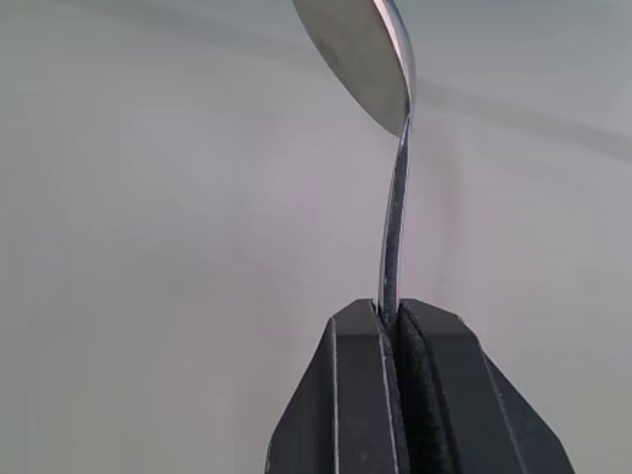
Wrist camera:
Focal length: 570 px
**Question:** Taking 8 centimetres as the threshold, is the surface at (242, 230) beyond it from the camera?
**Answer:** Yes

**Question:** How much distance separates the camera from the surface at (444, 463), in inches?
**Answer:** 2.3 inches

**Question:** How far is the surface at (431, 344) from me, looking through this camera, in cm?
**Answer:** 7.3 centimetres

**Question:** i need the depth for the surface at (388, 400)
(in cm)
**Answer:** 6.6 centimetres

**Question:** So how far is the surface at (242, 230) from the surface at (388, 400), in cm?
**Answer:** 8.6 centimetres

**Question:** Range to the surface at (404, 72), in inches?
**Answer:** 4.2 inches

